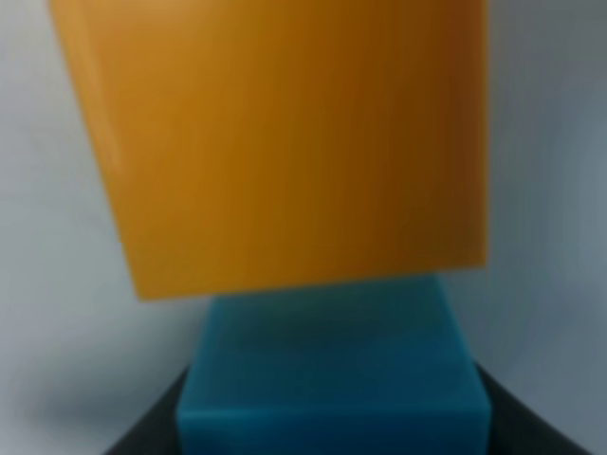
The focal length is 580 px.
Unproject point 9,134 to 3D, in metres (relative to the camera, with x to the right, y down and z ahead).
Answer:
(-0.056, -0.018, 0.109)

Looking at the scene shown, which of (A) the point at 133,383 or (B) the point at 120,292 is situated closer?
(A) the point at 133,383

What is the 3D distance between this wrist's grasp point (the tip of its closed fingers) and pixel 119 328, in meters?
0.046

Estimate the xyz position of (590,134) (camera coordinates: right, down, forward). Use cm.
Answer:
(5.5, -1.8, 11.2)

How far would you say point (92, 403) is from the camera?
0.312 ft

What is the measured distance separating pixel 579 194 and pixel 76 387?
0.394 feet

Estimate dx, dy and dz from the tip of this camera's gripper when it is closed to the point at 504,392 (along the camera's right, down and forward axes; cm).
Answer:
(3.6, 0.2, -0.7)

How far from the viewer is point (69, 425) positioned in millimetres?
89

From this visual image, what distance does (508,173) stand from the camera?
0.116 metres

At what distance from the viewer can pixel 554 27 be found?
0.339ft

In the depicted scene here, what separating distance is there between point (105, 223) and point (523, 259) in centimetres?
8.8

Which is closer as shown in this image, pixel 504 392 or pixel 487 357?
pixel 504 392

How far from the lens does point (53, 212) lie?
11.7 cm

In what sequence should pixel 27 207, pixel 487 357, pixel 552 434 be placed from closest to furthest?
pixel 552 434 < pixel 27 207 < pixel 487 357

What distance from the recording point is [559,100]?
0.109 metres

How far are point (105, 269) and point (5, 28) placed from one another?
0.050 metres

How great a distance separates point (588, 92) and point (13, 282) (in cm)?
12.1

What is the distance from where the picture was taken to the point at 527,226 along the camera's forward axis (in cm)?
12.1

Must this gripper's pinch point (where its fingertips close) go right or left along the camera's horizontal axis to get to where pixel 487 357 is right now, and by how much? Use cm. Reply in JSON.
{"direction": "right", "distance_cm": 4.0}

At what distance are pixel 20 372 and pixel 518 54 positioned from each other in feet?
0.412

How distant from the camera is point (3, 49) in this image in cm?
10.2

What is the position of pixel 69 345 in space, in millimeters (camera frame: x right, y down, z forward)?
(-53, 26, 131)

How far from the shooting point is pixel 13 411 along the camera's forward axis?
0.456 ft

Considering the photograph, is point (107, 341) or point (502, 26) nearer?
point (502, 26)

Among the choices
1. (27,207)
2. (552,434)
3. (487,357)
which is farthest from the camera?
(487,357)

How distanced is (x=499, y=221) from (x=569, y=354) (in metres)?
0.041
